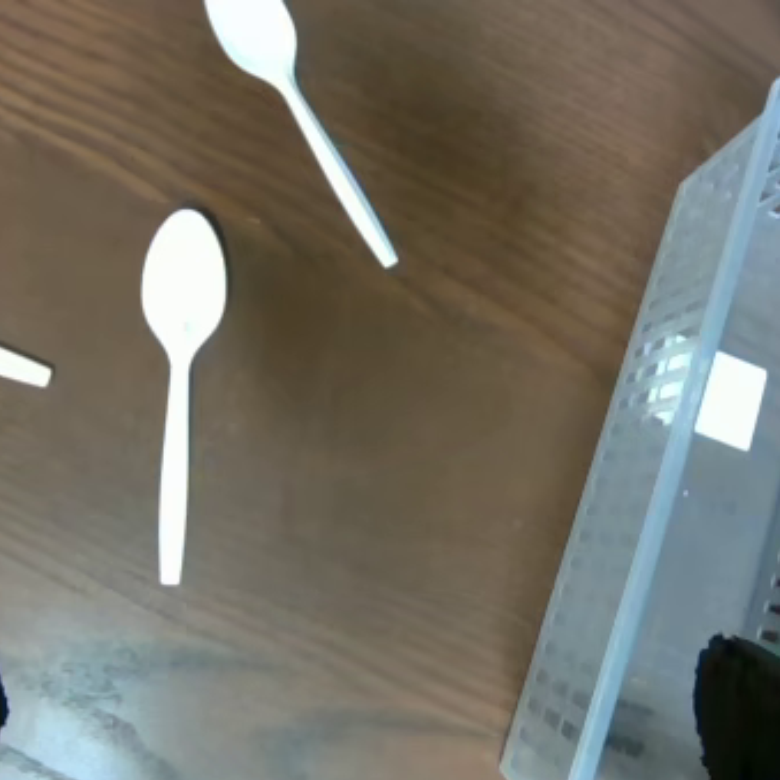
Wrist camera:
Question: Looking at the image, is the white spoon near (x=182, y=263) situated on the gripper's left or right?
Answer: left

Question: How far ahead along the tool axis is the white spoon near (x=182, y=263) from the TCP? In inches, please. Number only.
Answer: 10.6

